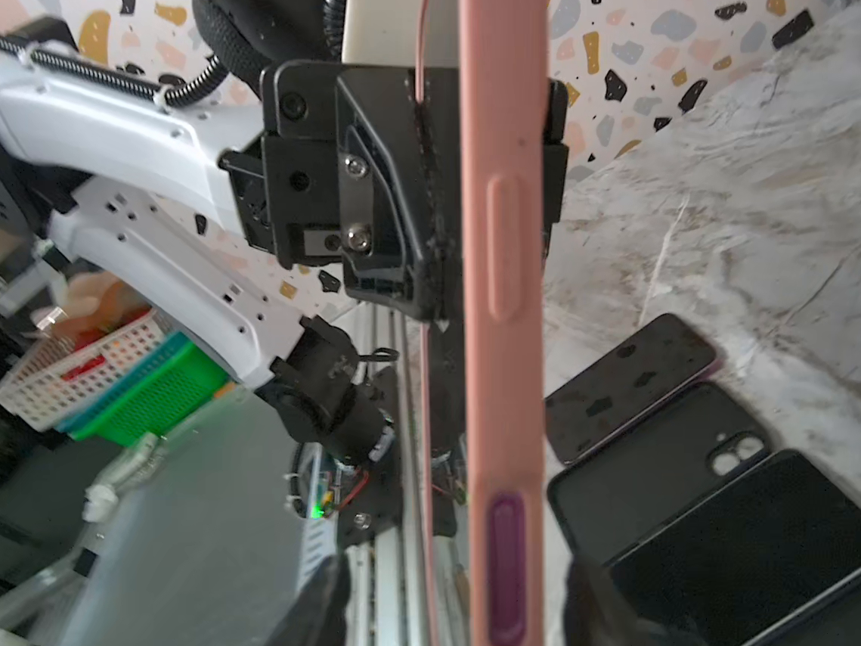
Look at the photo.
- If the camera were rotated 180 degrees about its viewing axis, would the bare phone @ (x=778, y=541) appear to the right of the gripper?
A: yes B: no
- B
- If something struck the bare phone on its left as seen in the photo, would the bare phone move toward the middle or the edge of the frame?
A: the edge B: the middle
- A
